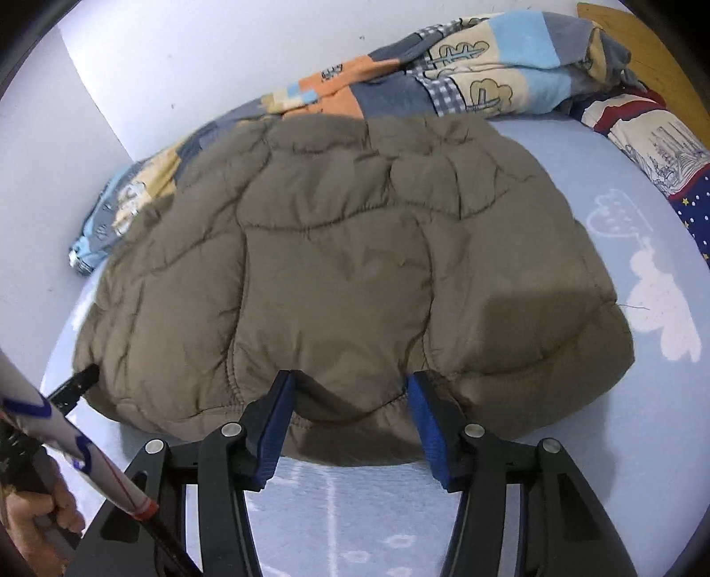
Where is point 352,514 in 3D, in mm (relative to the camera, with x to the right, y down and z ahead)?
(2, 130, 131)

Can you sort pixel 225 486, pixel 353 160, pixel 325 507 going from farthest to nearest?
pixel 353 160 > pixel 325 507 > pixel 225 486

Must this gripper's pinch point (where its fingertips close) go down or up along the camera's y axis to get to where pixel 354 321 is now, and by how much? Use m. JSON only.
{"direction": "up", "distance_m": 0.028}

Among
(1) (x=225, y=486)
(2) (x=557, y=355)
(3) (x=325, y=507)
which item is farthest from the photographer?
(3) (x=325, y=507)

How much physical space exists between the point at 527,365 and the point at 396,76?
0.521 meters

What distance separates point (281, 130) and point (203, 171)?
7.7 cm

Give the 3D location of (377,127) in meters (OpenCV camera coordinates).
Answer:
(0.025, -0.157, 0.205)

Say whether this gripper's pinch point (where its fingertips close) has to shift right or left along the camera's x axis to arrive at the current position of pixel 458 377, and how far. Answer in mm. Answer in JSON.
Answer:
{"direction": "right", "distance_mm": 46}

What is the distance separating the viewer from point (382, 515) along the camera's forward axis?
12.6cm

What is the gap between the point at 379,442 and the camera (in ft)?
0.369

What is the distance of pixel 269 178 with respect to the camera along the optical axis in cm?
16.8

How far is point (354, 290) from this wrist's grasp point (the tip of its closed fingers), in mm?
43

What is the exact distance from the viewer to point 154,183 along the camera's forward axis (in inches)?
20.47

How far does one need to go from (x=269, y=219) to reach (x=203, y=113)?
105.7cm

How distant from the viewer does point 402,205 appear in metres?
0.151

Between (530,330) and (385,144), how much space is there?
0.171m

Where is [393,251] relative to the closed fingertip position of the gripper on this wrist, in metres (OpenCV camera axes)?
(0.022, -0.063, 0.006)

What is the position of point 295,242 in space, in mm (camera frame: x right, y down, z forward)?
(-30, -35, 149)

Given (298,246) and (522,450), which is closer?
(522,450)

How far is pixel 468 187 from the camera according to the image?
0.492ft

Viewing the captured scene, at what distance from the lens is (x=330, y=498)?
0.140 metres

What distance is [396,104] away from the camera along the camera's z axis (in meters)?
0.342

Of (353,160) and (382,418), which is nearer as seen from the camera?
(382,418)

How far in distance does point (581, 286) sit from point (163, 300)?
0.790 ft

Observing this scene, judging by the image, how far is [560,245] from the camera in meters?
0.112

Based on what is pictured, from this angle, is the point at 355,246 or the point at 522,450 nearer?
the point at 522,450

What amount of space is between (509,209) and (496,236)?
2.7cm
